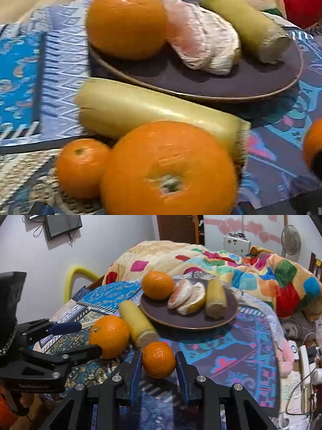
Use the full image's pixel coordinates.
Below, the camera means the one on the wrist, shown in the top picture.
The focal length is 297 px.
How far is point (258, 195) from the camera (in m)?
0.165
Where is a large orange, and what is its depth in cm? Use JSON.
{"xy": [170, 188], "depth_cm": 11.6}
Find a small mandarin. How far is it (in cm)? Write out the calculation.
Position in the image: (83, 168)
Edges: (73, 198), (88, 138)
Span in the image = sqrt((88 - 73)^2 + (198 - 138)^2) = 62 px
True span: about 3.3 cm
Depth = focal length * true span / span in the image = 297 * 3.3 / 62 = 15.8 cm
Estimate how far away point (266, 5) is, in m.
0.523
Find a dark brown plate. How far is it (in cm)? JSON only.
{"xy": [239, 82], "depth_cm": 22.9}
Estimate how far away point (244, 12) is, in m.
0.252
